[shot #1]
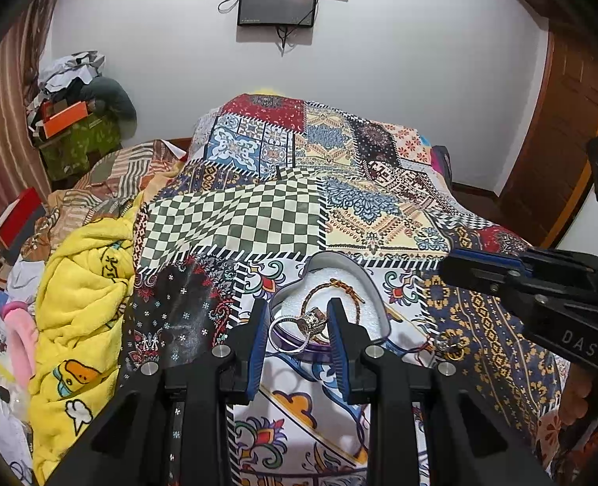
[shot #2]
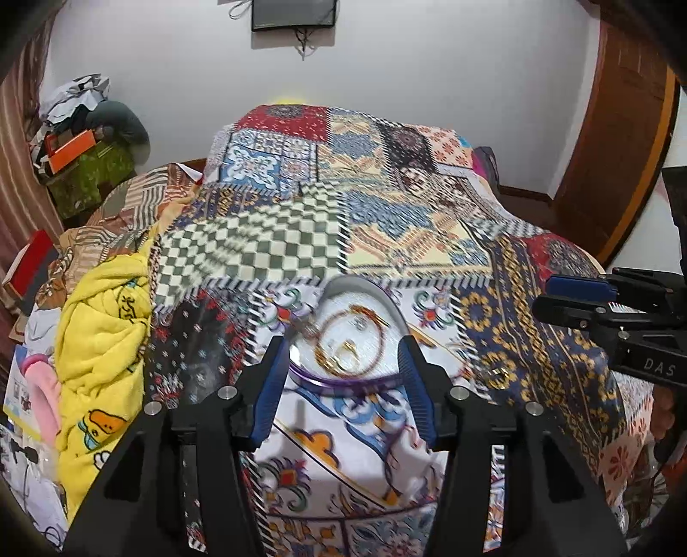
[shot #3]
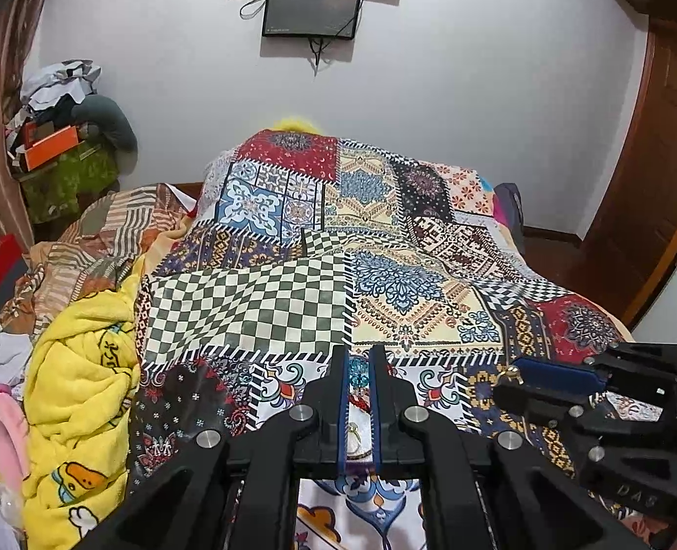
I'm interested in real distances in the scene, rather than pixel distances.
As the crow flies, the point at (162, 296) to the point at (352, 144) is 61.9 centimeters.
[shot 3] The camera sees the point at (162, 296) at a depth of 32.8 centimeters.
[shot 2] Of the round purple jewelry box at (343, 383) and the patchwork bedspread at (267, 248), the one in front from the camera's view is the round purple jewelry box.
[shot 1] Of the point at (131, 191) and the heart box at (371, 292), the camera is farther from the point at (131, 191).
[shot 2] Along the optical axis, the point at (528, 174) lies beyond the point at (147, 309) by 125.8 centimeters.
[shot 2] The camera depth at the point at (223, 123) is 115.9 centimeters.
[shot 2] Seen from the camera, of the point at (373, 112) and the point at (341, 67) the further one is the point at (373, 112).
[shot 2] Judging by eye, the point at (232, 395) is 7.2 centimeters from the camera.
